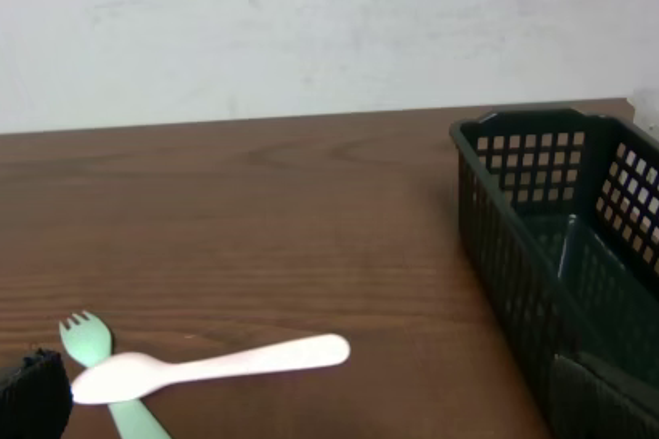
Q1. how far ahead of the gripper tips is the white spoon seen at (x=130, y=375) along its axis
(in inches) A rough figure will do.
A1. Approx. 6 inches.

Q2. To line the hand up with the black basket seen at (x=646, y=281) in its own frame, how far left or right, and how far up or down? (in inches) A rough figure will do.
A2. Move the gripper 9 inches right and 5 inches down.

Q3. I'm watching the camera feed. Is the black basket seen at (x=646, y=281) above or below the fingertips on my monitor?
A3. In the photo, the black basket seen at (x=646, y=281) is above the fingertips.

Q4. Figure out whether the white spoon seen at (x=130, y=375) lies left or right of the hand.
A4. The answer is left.

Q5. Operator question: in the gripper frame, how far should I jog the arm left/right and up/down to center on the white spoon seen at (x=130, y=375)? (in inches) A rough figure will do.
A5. To center the white spoon seen at (x=130, y=375) on the tool axis, the gripper moves 4 inches left and 6 inches down.

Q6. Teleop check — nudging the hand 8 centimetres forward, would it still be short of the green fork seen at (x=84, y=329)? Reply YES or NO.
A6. YES

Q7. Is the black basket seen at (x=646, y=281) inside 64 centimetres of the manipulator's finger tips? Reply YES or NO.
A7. YES

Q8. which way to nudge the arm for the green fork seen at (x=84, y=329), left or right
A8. Left, that's it.

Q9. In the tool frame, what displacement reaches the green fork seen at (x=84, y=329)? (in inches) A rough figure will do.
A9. In the gripper's own frame, the offset from the fingertips to the green fork seen at (x=84, y=329) is 5 inches left, 6 inches down and 7 inches forward.

